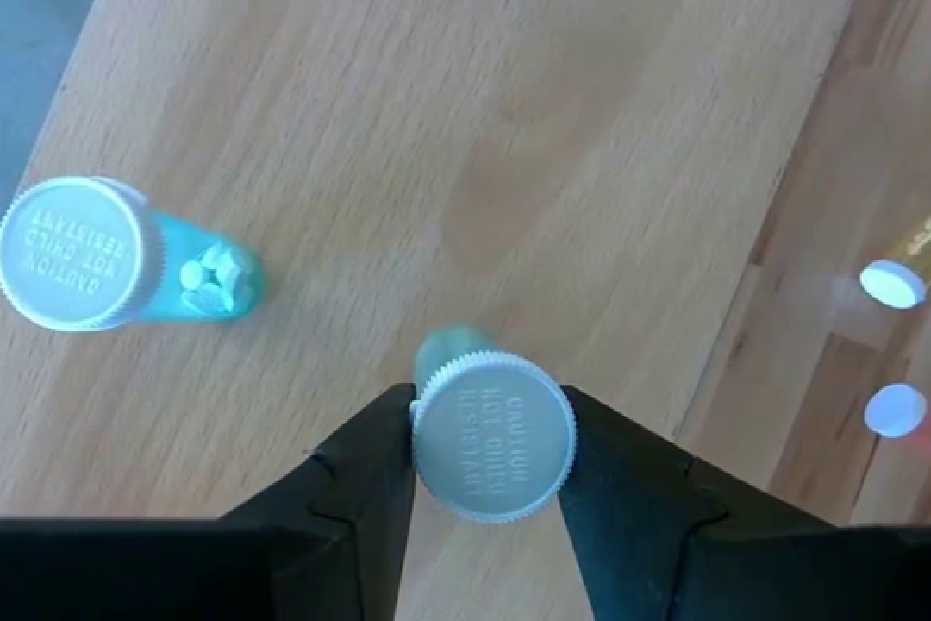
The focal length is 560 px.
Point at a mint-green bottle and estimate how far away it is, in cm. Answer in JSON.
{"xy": [488, 430], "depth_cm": 8.9}
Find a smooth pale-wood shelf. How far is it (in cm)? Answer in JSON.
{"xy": [456, 173], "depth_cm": 14.9}
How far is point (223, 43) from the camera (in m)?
0.153
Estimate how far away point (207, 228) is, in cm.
15.3
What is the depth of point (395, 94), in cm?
14.9
